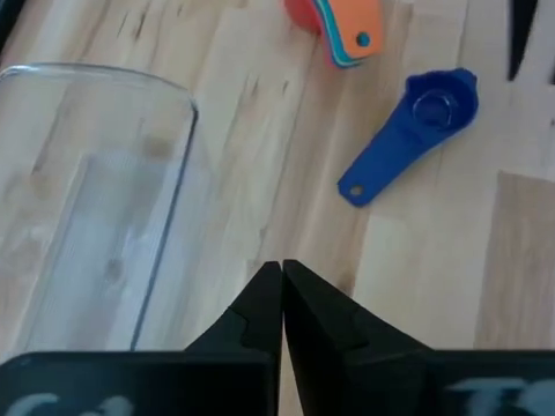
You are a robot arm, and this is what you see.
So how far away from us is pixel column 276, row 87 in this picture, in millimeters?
about 337 millimeters
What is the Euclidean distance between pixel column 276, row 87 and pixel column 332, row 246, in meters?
about 0.150 meters
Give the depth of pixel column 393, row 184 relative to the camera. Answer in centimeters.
about 30.5 centimeters
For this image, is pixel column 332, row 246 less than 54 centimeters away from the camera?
yes
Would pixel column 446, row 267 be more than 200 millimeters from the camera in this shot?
yes
